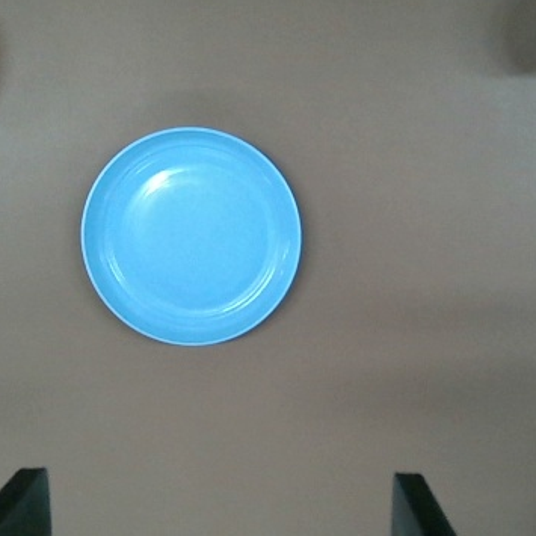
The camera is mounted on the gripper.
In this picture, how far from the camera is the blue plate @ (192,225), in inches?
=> Roughly 21.7 in from the viewpoint.
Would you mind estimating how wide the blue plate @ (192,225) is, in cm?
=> About 20.0 cm.
